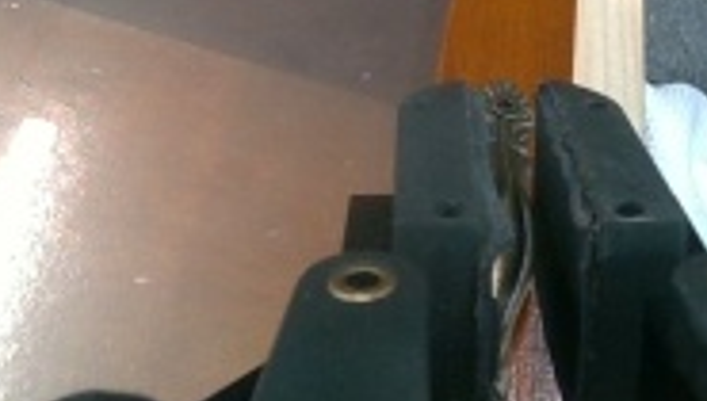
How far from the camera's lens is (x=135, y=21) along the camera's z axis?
0.196 meters

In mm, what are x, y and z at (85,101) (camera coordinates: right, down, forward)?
(-58, -22, 185)

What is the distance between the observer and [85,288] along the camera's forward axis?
0.168 metres

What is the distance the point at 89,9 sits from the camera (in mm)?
194

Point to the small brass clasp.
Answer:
(506, 143)

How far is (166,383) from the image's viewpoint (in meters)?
0.159

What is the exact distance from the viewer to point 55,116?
0.182 metres

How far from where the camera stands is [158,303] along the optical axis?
6.66 inches

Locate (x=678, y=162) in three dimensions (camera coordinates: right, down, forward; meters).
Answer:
(0.105, -0.012, 0.262)

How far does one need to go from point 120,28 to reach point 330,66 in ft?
0.163

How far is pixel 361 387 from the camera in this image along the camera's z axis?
62 mm

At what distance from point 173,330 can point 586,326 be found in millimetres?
105

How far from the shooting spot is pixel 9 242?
16.9cm

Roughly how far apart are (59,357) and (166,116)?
0.186 ft
